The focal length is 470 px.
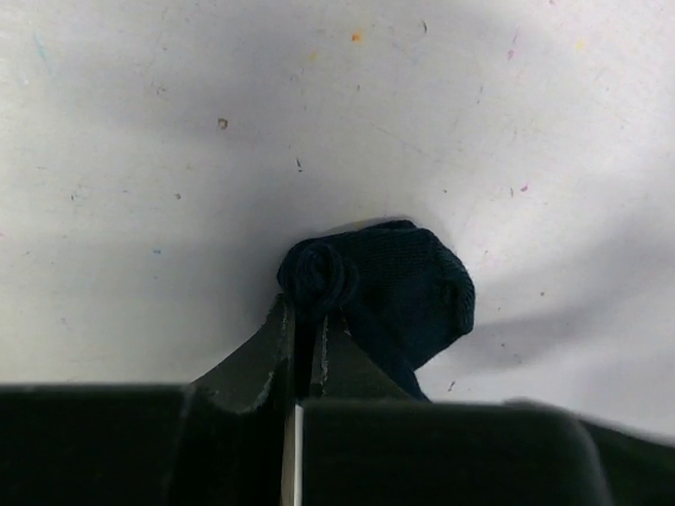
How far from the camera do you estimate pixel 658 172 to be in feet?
0.736

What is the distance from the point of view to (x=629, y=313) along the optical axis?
0.282 metres

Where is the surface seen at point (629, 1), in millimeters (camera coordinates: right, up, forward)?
(104, 89, 165)

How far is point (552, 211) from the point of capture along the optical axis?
0.202 m

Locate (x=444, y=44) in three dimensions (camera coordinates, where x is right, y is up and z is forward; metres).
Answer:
(0.032, 0.063, 0.140)

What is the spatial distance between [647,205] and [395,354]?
160mm

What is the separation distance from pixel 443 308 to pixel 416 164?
55 millimetres

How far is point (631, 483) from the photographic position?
152mm

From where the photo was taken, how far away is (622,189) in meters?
0.217

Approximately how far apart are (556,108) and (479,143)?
36 millimetres

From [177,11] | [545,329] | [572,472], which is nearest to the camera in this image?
[572,472]

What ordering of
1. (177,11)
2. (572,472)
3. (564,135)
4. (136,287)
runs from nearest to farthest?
(572,472) < (177,11) < (136,287) < (564,135)

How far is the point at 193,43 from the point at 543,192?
0.147 meters

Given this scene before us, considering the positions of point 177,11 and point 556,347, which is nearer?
point 177,11

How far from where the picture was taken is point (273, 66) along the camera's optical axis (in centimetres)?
12.1

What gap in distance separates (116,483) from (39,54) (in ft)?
0.333

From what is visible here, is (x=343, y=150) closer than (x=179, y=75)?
No

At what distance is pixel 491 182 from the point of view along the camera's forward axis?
0.176 m

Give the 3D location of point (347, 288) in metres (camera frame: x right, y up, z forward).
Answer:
(0.003, -0.011, 0.145)

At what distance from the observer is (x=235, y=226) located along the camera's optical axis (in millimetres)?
137

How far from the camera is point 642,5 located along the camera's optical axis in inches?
6.63

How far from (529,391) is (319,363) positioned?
220 millimetres
